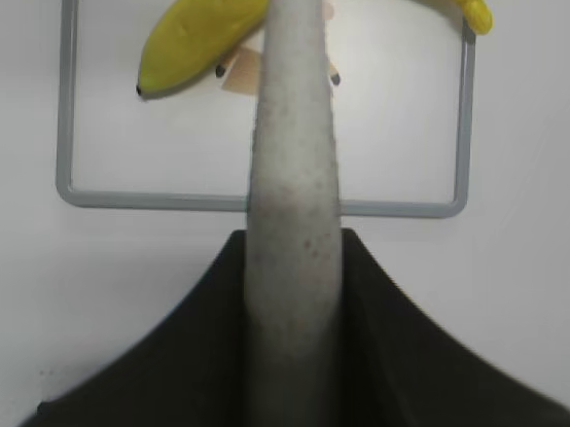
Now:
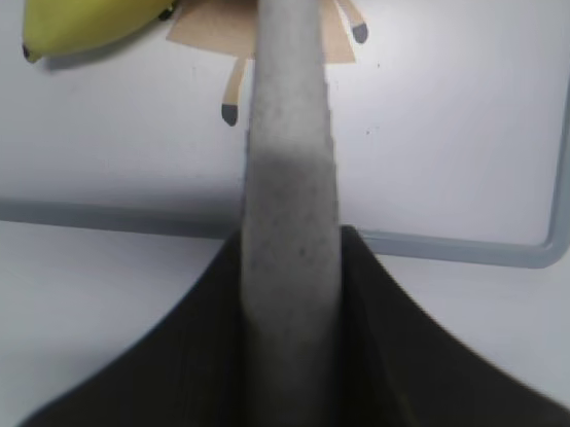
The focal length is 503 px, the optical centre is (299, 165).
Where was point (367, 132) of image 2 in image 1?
[344, 139]
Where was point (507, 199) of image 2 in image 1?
[431, 175]
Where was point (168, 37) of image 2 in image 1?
[221, 88]
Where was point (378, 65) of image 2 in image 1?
[347, 98]
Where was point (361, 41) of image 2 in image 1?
[336, 84]
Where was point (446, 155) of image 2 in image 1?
[392, 151]
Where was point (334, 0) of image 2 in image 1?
hidden
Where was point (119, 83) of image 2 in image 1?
[193, 117]
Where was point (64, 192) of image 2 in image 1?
[160, 186]
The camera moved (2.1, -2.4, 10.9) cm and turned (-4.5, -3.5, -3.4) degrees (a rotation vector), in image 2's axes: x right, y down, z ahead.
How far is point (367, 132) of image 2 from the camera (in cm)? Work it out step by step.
Same point in image 1: (344, 139)
Lens distortion: small
Corrected for the turn = (344, 139) rotated by (4.5, 3.5, 3.4) degrees = (378, 102)
Shift in y = 102 - 132 = -30 px
Pixels from centre = 102 - 165 = -63 px
Depth = (focal length × move down - pixels from centre × move ahead) / shift = (503 × (-2.4) - (-63) × 10.9) / (-30) = (-1207.2 - (-686.7)) / (-30) = -520.5 / (-30) = 17.4 cm
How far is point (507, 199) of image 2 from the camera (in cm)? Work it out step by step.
Same point in image 1: (431, 175)
Lens distortion: small
Corrected for the turn = (431, 175) rotated by (4.5, 3.5, 3.4) degrees = (465, 144)
Shift in y = 144 - 199 = -55 px
Pixels from centre = 144 - 165 = -21 px
Depth = (focal length × move down - pixels from centre × move ahead) / shift = (503 × (-2.4) - (-21) × 10.9) / (-55) = (-1207.2 - (-228.9)) / (-55) = -978.3 / (-55) = 17.8 cm
